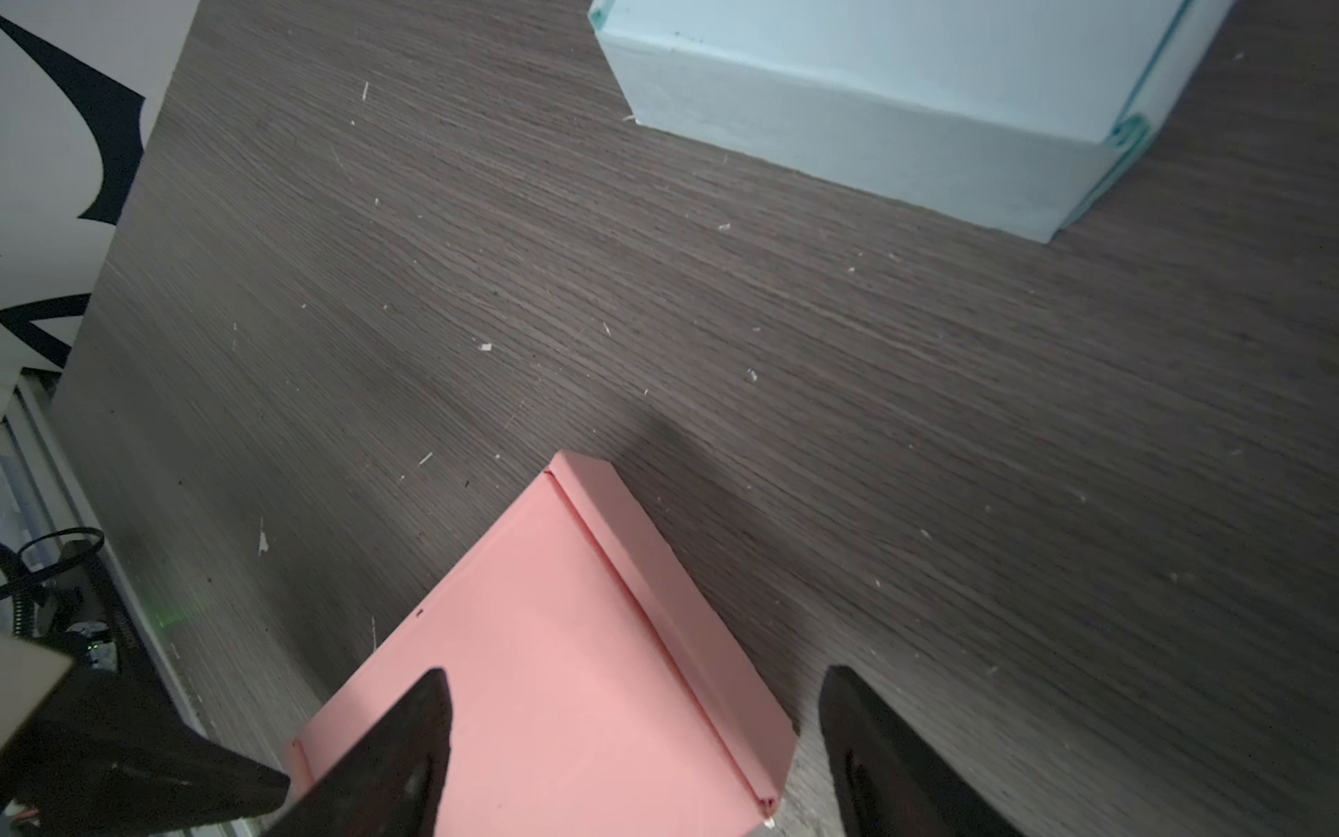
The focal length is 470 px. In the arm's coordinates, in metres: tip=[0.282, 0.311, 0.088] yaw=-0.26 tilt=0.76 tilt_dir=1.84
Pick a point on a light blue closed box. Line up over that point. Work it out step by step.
Light blue closed box: pixel (906, 95)
Spot straight below the gripper: (690, 644)
Offset right in the picture ≈ 0.061 m
Offset up in the picture ≈ 0.127 m
Picture right, in the arm's axes = (cos(yaw), sin(yaw)) = (cos(-0.26), sin(-0.26)) = (0.966, -0.257)
Picture up, in the arm's axes = (-sin(yaw), cos(yaw)) = (0.257, 0.966)
Move = offset right × picture right + offset up × picture up = 0.061 × (0.966, -0.257) + 0.127 × (0.257, 0.966) = (0.092, 0.107) m
Goal = tip + move = (0.282, 0.311) + (0.092, 0.107) = (0.374, 0.418) m
Length of the move = √(0.092² + 0.107²) = 0.141 m
Lined up to begin with (within 0.02 m)? 0.141 ≥ 0.02, so no
